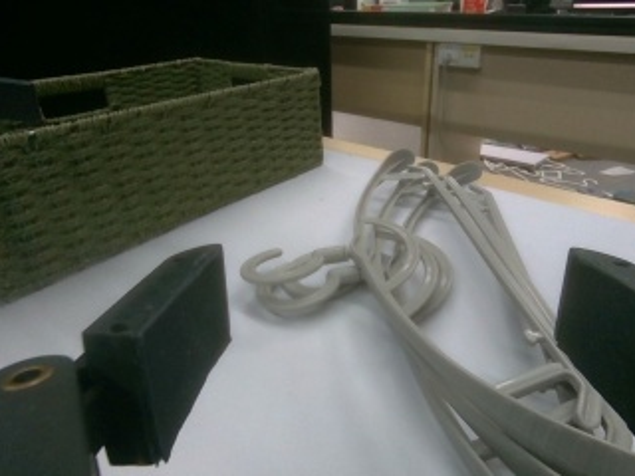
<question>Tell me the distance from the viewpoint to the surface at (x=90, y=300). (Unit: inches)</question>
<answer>13.6 in</answer>
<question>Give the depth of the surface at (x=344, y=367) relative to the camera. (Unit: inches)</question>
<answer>10.5 in</answer>
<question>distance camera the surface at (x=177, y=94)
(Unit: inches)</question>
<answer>26.3 in</answer>
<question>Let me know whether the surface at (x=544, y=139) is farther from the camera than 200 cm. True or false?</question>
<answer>false</answer>
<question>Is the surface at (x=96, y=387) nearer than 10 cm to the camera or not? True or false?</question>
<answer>true</answer>
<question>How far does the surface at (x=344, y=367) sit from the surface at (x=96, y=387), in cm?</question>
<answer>21.3 cm</answer>
